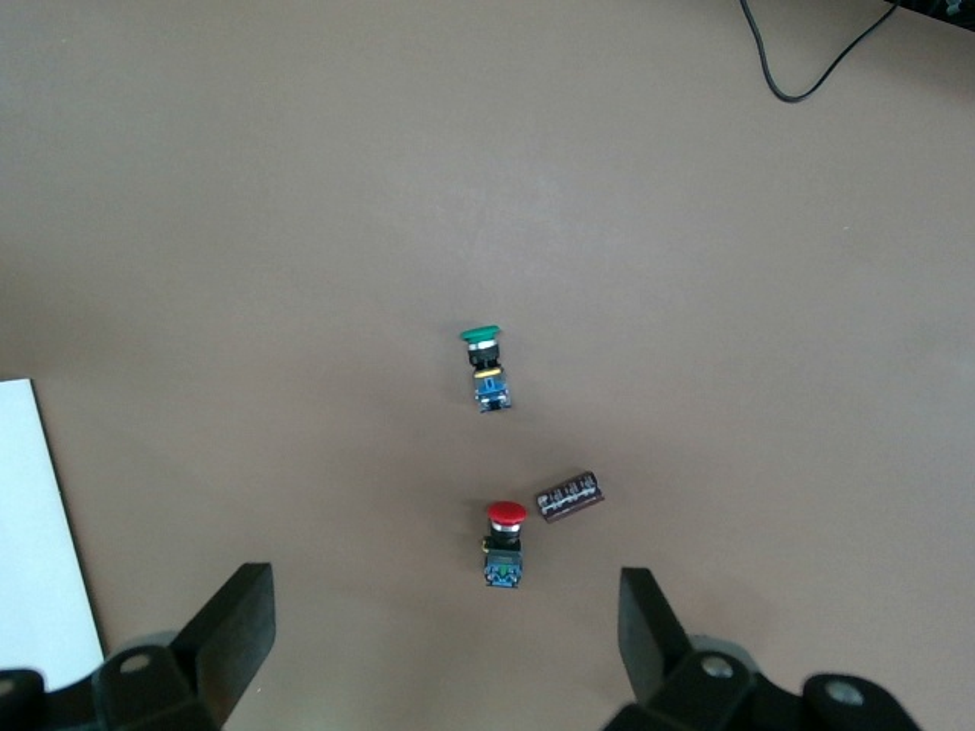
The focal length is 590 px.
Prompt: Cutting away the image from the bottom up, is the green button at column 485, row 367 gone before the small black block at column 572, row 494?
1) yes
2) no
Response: 2

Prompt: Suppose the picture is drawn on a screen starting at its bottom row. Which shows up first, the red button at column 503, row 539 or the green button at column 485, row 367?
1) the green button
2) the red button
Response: 2

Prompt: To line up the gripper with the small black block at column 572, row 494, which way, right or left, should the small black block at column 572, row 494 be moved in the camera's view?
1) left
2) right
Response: 1

